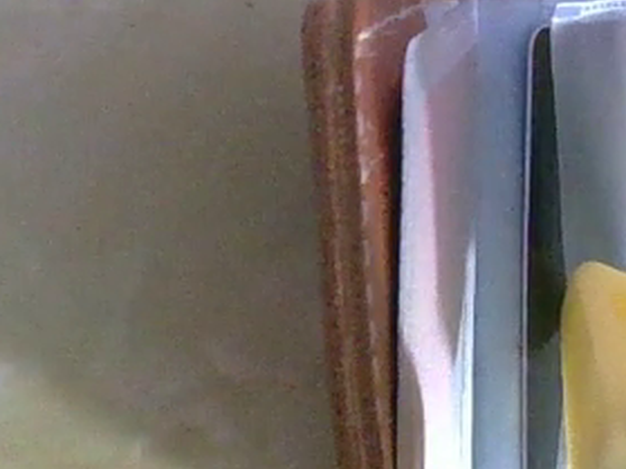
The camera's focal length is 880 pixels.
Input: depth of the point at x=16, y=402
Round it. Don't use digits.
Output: ten centimetres
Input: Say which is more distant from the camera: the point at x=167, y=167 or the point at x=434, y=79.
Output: the point at x=167, y=167
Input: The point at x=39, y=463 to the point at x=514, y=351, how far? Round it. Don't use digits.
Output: six centimetres
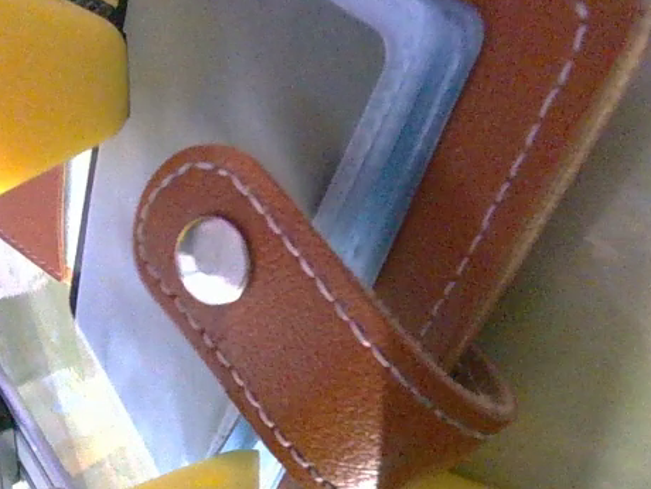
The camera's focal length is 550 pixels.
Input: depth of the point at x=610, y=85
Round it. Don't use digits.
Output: five centimetres
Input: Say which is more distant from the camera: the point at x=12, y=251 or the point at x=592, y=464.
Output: the point at x=12, y=251
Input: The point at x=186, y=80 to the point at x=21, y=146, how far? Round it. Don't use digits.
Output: three centimetres
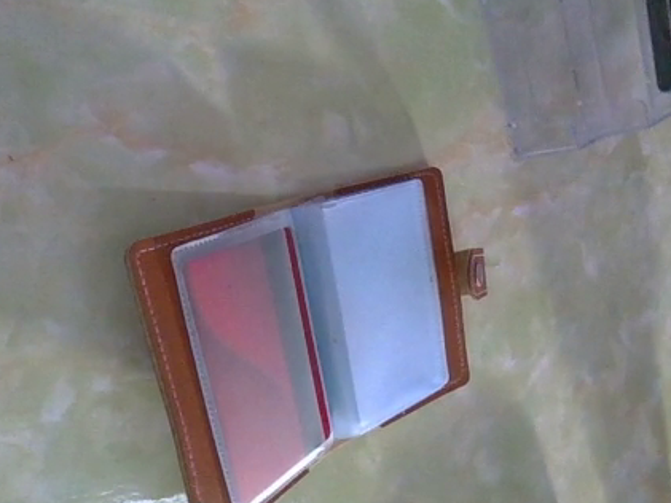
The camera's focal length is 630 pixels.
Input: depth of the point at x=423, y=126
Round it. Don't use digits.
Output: twenty-nine centimetres
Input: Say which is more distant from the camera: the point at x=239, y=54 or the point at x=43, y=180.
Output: the point at x=239, y=54
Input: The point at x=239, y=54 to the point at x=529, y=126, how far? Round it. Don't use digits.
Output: seventeen centimetres
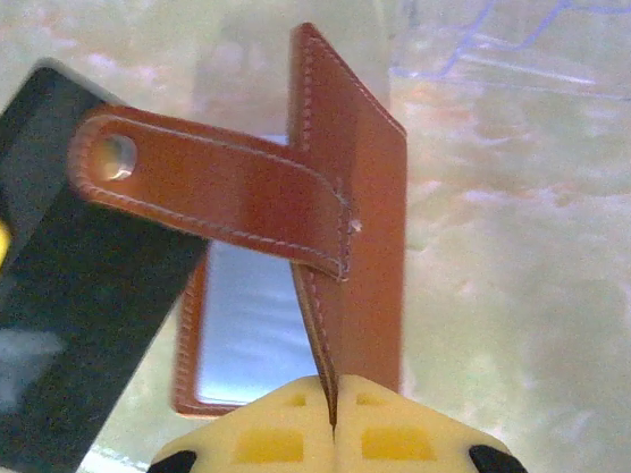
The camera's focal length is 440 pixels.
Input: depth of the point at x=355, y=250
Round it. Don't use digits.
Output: eleven centimetres
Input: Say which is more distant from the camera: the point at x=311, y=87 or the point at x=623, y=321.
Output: the point at x=623, y=321
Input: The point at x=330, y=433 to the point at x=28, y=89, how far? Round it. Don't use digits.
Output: ten centimetres
